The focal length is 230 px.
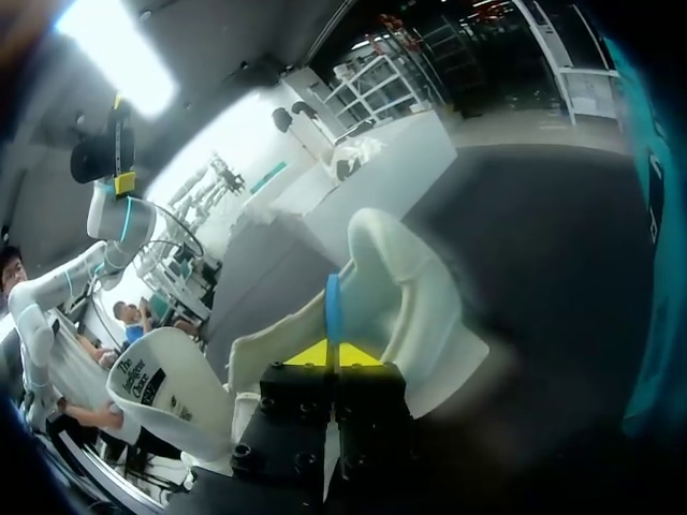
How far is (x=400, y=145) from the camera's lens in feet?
0.909

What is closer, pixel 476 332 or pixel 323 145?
pixel 476 332

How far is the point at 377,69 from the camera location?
267.3cm

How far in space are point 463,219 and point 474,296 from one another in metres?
0.107

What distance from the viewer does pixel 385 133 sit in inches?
16.28

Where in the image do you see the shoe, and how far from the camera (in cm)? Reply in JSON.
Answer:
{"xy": [408, 300], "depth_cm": 9.4}

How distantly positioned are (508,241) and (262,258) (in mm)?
612

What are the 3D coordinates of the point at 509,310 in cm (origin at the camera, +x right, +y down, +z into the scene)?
(12.9, 3.7, 13.0)

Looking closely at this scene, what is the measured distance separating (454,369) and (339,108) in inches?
204.50

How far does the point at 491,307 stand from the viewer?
0.143 meters

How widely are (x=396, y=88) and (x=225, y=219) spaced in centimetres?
371.3

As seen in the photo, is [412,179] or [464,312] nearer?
[464,312]

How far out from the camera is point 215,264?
3.572 m

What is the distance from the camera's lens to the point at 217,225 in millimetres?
3668

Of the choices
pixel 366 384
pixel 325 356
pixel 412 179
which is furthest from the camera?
pixel 412 179

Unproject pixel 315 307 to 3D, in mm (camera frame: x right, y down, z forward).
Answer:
(-13, 29, 136)

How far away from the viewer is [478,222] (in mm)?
209

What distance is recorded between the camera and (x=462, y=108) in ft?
8.102
